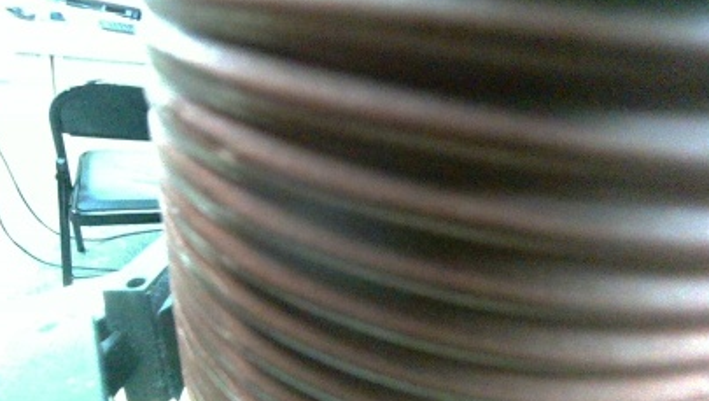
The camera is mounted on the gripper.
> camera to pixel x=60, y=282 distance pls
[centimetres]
111 cm.
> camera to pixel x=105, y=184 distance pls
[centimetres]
107 cm.
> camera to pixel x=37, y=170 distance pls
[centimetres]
126 cm.
